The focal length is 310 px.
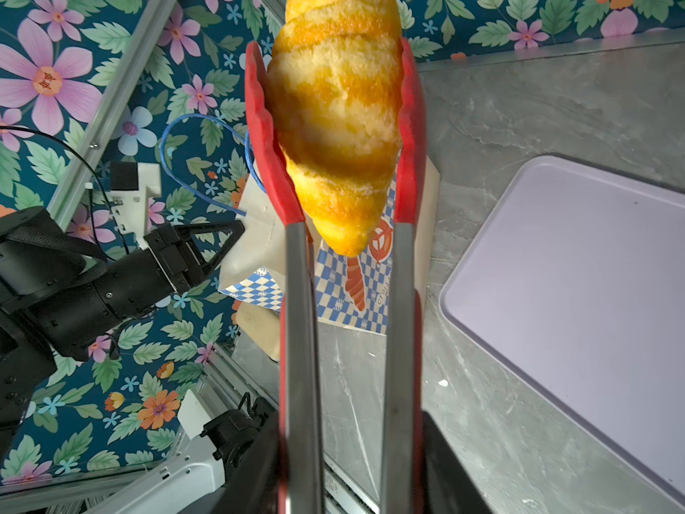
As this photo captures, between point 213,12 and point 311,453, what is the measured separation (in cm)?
78.8

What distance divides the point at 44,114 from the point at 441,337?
0.700 metres

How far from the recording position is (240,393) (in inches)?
27.91

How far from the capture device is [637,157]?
0.392 m

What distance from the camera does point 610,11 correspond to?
433 mm

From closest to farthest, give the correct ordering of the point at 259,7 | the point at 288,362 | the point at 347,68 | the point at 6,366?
the point at 288,362 → the point at 347,68 → the point at 6,366 → the point at 259,7

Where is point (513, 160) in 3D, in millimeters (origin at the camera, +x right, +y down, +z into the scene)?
(269, -143, 486)

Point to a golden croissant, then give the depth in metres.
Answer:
[341,98], 0.108 metres

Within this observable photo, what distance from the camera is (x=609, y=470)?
13.23 inches

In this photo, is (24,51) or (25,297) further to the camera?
(24,51)

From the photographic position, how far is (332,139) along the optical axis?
112 millimetres

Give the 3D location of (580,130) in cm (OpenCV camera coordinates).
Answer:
(34.2, -17.1, 44.0)

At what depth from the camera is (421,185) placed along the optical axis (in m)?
0.094

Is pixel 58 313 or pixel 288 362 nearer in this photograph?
pixel 288 362

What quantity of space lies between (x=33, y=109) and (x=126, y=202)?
1.092 feet

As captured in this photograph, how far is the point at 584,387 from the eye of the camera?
363mm

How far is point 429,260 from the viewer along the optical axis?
522 mm

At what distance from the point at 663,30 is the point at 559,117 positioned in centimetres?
16.4
